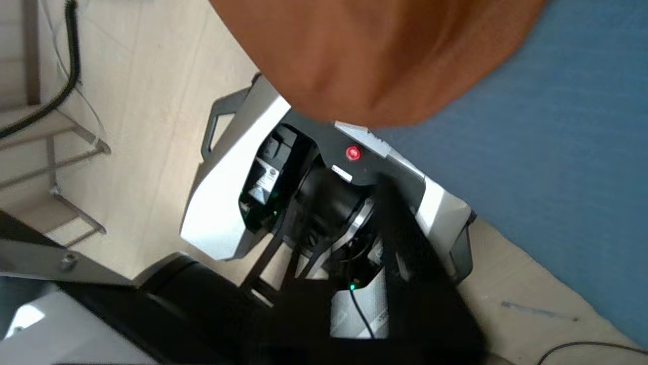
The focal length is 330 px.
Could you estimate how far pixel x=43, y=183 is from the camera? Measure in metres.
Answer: about 1.320 metres
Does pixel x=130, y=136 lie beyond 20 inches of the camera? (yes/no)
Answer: yes
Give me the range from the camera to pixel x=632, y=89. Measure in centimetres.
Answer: about 13.0 centimetres
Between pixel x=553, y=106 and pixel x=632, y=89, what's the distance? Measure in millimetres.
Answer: about 26 millimetres
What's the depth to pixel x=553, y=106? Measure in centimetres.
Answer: about 14.3 centimetres
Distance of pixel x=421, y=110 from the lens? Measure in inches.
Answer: about 6.3 inches
